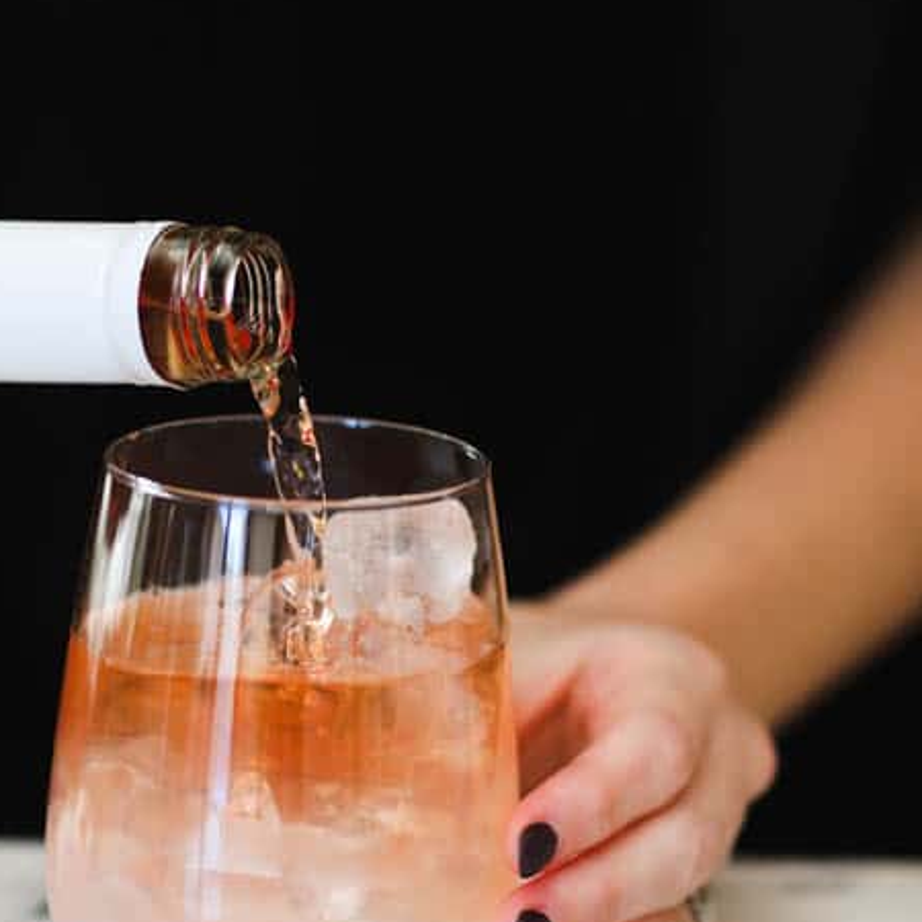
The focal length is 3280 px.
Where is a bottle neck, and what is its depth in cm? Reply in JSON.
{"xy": [117, 304], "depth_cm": 58.2}
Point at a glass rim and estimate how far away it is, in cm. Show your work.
Position in the image: (296, 505)
Endpoints: (103, 464), (488, 472)
Span in pixels = √((488 - 103)² + (472 - 464)²) = 385 px
Real span ≈ 7.2 cm
Distance from the camera = focal length × real span / span in pixels = 3280 × 7.2 / 385 = 61.3 cm
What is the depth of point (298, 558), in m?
0.61
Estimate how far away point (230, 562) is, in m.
0.60
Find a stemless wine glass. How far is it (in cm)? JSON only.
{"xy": [281, 767], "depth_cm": 60.1}
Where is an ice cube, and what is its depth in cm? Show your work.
Position in the image: (400, 562)
Endpoints: (324, 572), (476, 552)
Span in pixels = √((476 - 324)² + (572 - 552)²) = 153 px
Real span ≈ 2.9 cm
Distance from the camera = focal length × real span / span in pixels = 3280 × 2.9 / 153 = 62.2 cm
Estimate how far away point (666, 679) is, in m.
0.69
